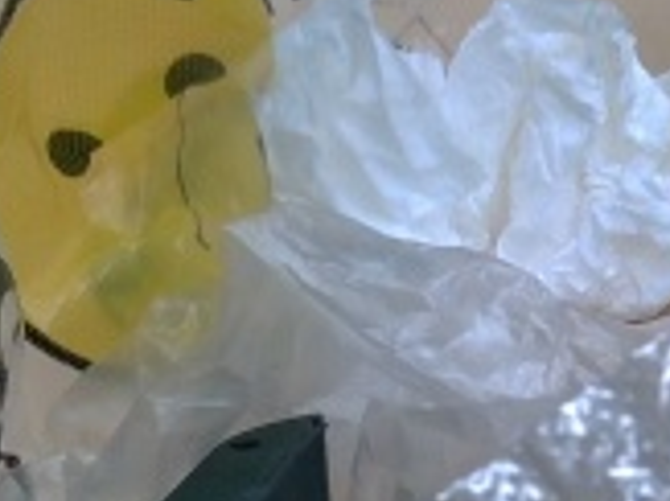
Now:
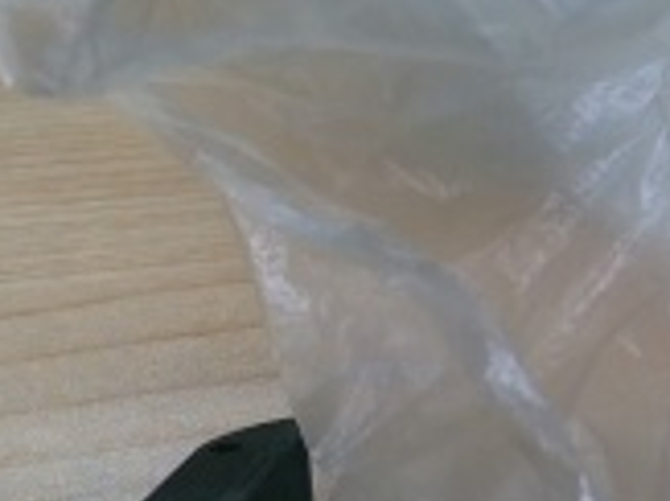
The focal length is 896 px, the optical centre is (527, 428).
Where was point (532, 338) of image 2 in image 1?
hidden
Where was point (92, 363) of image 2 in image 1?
out of view
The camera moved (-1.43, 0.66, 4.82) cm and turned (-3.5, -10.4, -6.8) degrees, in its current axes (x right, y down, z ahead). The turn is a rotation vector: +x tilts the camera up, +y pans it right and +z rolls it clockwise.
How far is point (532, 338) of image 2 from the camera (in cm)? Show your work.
In image 1: hidden, so can't triangulate
Estimated depth ≈ 11.9 cm
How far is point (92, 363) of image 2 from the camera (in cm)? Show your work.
In image 1: out of view, so can't triangulate
Estimated depth ≈ 12.6 cm
